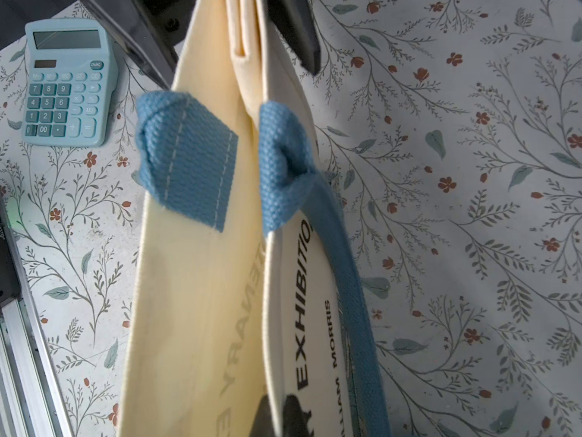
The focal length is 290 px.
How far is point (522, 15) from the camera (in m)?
0.33
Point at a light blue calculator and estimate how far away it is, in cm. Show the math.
Pixel: (72, 83)
Edge pixels: (29, 81), (116, 83)
Apparent span = √((116 - 29)² + (83 - 81)²) = 87 px
Physical span ≈ 11.9 cm
Distance = focal length × physical span / apparent span = 290 × 11.9 / 87 = 39.7 cm
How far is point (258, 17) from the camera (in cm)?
9.8
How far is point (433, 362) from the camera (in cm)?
27.4
